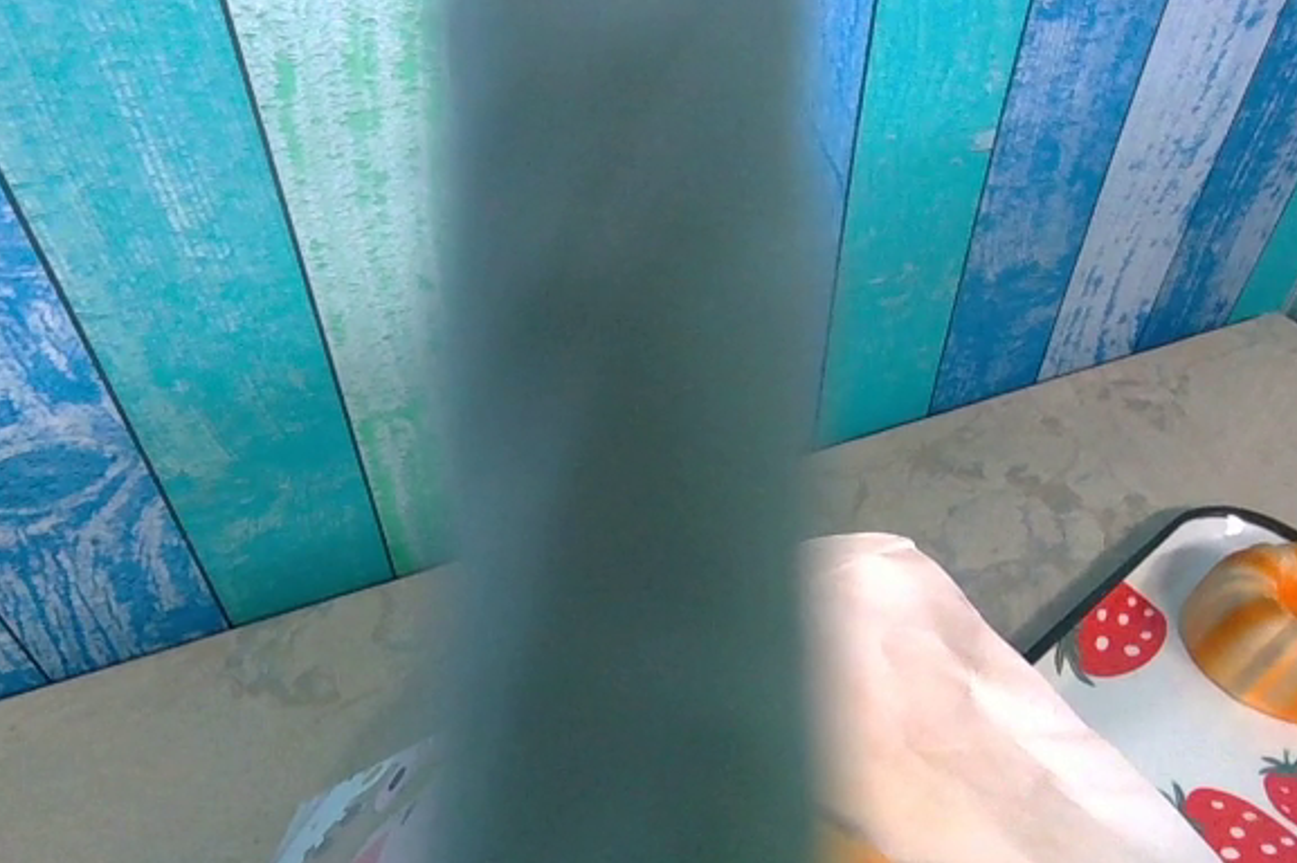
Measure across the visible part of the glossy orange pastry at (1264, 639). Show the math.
Real size: about 8.3 cm
Opposite edges: (1264, 544), (1264, 711)
Apparent size = 711 - 544 = 167 px
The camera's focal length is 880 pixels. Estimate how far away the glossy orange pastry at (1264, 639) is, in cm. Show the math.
Distance = focal length * real size / apparent size = 880 * 8.3 / 167 = 43.7 cm
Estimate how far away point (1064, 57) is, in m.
0.472
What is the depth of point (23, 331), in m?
0.360
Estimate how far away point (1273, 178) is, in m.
0.602
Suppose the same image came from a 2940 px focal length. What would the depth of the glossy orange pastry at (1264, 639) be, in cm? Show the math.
Distance = focal length * real size / apparent size = 2940 * 8.3 / 167 = 146.1 cm
